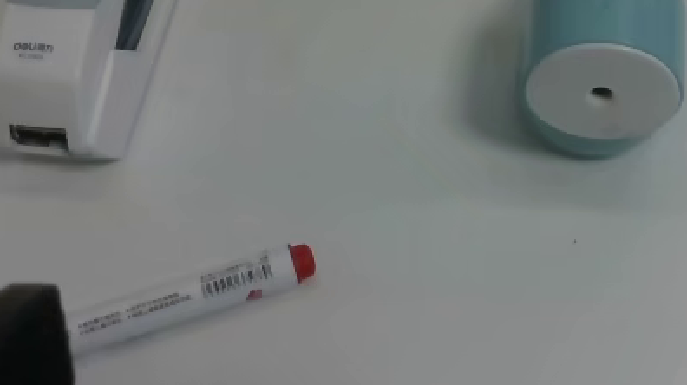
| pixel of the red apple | Not in this picture. |
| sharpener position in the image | (604,40) |
